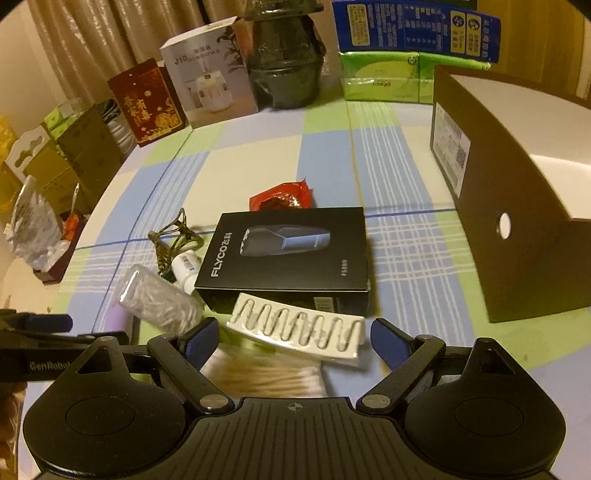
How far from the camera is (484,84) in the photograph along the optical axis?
0.715 feet

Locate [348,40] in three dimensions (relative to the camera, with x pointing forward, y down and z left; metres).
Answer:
(0.330, -0.339, -0.085)

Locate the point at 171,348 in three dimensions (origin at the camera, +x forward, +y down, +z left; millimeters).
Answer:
(84, 31, 42)

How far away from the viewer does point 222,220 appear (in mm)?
235

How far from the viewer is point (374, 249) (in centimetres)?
23.8

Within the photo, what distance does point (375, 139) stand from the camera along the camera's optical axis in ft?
1.109

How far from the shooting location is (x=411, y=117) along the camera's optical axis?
363 mm

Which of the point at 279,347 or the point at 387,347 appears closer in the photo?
the point at 387,347

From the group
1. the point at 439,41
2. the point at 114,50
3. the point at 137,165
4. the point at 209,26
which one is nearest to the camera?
the point at 439,41

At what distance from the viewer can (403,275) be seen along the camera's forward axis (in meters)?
0.217

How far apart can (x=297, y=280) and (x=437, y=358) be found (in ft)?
0.383

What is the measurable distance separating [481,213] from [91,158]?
127.2 centimetres

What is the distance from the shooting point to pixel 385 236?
0.245 metres

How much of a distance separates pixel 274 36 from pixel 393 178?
0.952ft

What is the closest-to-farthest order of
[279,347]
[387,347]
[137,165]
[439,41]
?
1. [387,347]
2. [279,347]
3. [439,41]
4. [137,165]

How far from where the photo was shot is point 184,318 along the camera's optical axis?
0.535 ft

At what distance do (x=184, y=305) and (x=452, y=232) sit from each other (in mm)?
236

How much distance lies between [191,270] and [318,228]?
11.5 cm

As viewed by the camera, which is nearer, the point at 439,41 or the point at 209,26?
the point at 439,41

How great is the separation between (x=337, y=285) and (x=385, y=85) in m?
0.380

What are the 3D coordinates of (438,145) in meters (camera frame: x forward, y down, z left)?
(0.272, -0.128, -0.167)

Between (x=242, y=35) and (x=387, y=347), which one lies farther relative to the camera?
(x=242, y=35)

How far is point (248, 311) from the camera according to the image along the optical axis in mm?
162
